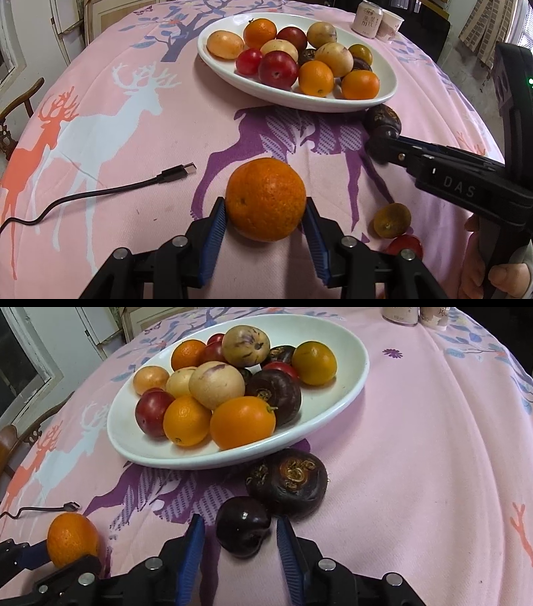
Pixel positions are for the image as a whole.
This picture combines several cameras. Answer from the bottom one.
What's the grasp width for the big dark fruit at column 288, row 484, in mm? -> 41 mm.
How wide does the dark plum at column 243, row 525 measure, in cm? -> 2.9 cm.
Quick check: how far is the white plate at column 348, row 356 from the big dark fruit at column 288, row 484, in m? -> 0.138 m.
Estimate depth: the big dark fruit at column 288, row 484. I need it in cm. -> 12.0 cm.
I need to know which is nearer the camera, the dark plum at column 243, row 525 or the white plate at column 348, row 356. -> The dark plum.
